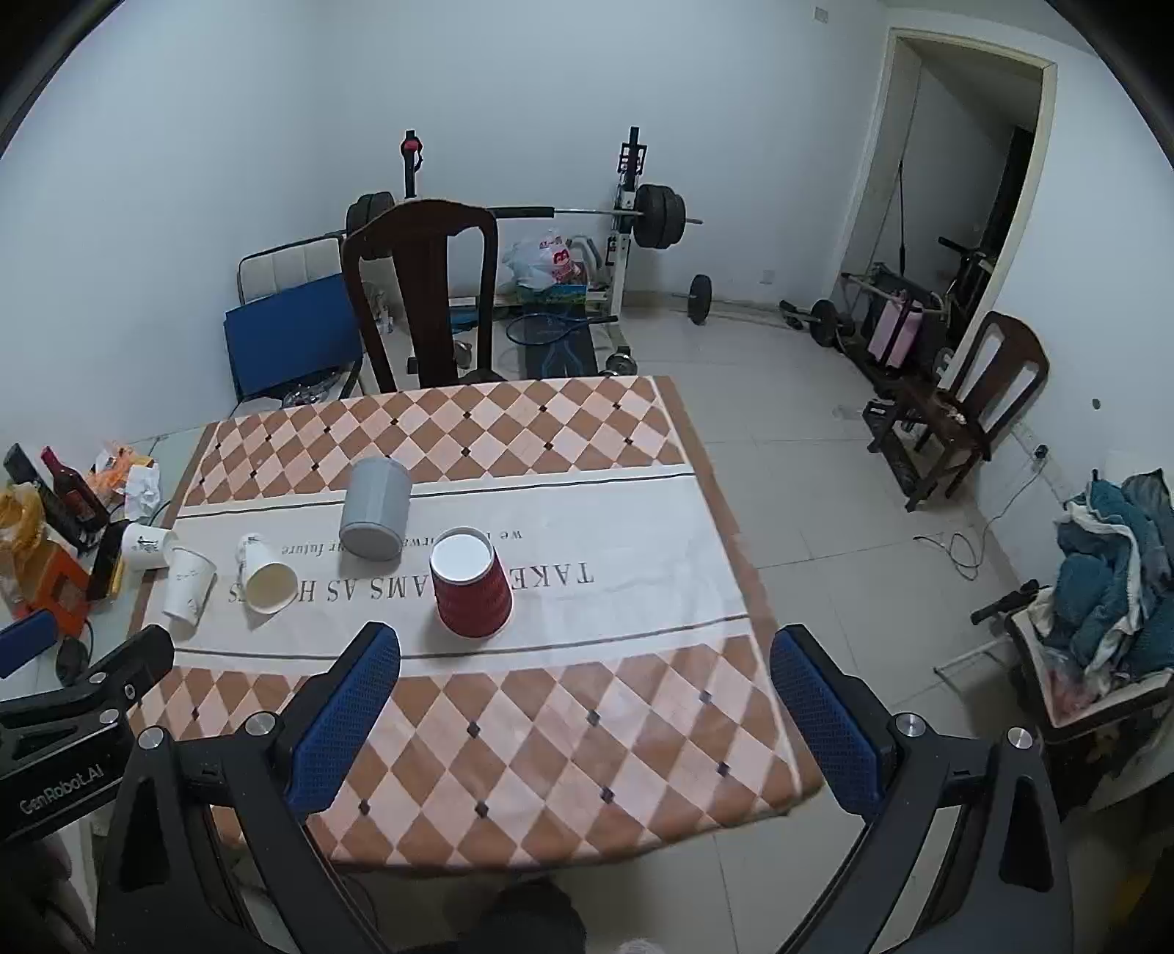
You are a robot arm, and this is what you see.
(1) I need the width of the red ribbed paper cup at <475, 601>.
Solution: About 6.9cm, judging by the image.
